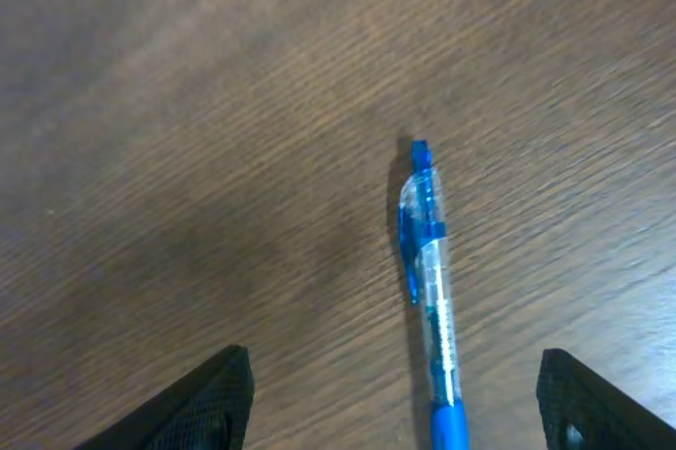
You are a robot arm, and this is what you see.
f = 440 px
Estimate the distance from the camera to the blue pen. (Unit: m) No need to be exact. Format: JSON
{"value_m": 0.14}
